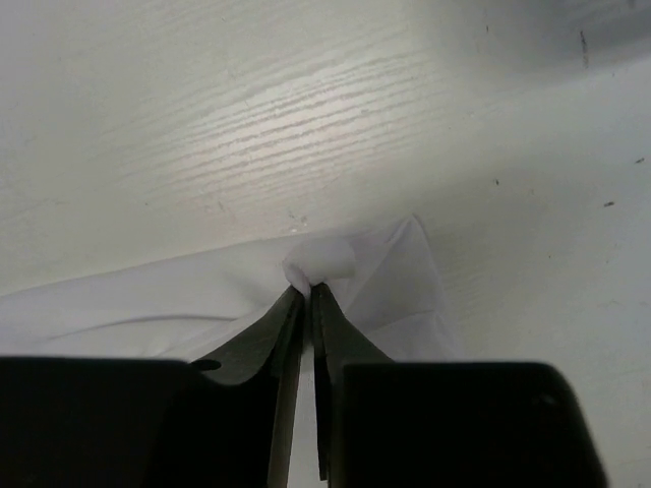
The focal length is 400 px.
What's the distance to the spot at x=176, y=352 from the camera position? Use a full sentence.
Looking through the camera, the spot at x=176, y=352 is about 20.9 centimeters away.
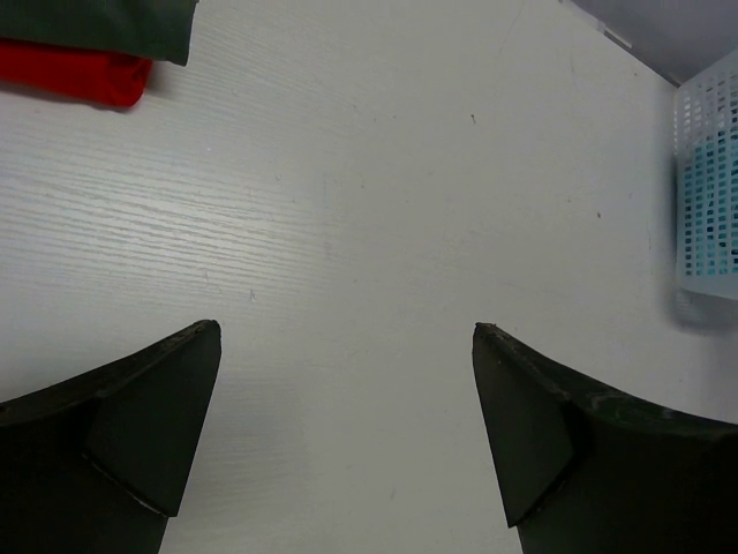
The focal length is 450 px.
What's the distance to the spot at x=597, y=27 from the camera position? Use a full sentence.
Looking through the camera, the spot at x=597, y=27 is about 53.8 centimeters away.
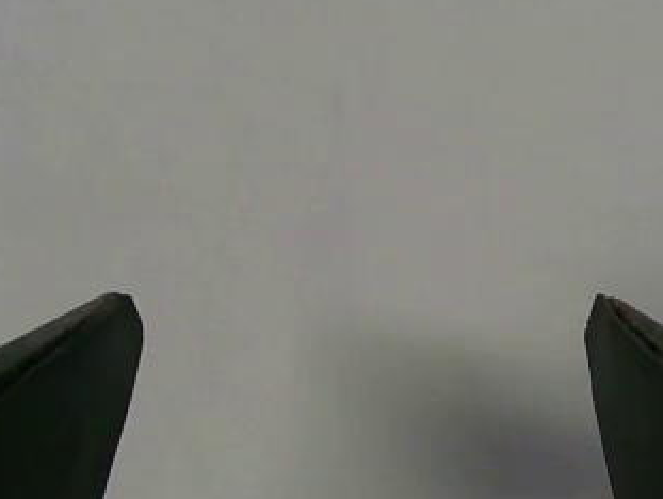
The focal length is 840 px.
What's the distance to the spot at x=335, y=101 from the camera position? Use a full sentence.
Looking through the camera, the spot at x=335, y=101 is about 24.1 centimeters away.
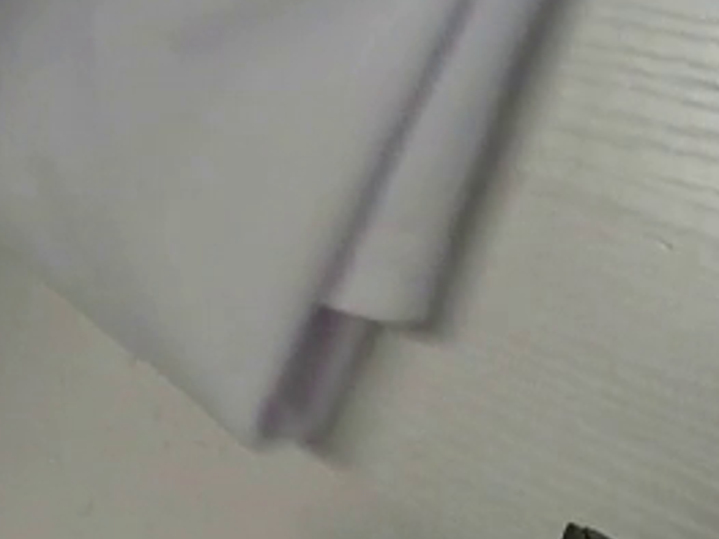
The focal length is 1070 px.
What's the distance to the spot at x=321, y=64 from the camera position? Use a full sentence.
Looking through the camera, the spot at x=321, y=64 is about 28.2 centimeters away.
